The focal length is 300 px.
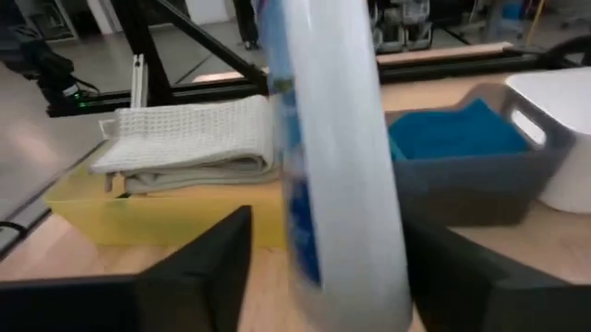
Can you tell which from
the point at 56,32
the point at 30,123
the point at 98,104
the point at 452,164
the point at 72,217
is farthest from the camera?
the point at 56,32

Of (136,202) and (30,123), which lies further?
(30,123)

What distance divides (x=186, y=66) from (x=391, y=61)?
3.08m

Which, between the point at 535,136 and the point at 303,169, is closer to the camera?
the point at 303,169

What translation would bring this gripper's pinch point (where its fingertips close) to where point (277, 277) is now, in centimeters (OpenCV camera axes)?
(-2.7, 7.3, 13.9)

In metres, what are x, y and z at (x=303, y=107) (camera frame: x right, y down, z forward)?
(0.002, -0.017, 0.081)

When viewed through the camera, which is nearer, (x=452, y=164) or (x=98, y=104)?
(x=452, y=164)

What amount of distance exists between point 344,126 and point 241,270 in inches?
1.97

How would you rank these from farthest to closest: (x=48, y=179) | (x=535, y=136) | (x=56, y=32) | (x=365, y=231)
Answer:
(x=56, y=32), (x=48, y=179), (x=535, y=136), (x=365, y=231)

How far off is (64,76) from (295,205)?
76.5 cm

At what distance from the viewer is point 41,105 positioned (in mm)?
3257

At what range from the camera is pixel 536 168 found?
0.699 ft

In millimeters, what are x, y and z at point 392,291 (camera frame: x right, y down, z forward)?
(25, 33, 79)

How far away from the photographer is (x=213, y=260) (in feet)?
0.21

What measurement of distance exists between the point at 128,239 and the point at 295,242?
0.887 feet

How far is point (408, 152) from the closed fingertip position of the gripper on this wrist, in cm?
19.3

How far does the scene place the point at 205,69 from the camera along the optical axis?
3208 millimetres

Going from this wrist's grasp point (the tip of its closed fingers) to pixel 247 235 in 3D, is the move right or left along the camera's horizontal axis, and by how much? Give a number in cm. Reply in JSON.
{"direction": "left", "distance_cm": 2.5}

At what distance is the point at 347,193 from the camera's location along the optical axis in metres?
0.08

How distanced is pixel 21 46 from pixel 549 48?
0.97m

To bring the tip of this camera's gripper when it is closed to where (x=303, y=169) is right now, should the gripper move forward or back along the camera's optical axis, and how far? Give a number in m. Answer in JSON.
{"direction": "back", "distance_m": 0.026}

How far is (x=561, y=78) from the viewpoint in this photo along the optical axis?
293 millimetres

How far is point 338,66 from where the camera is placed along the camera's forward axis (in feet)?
0.26

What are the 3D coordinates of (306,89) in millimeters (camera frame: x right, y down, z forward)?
(2, -21, 81)

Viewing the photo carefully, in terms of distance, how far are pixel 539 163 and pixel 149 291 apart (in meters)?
0.26

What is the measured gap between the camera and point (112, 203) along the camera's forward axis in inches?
10.40

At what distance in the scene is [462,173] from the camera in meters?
0.22
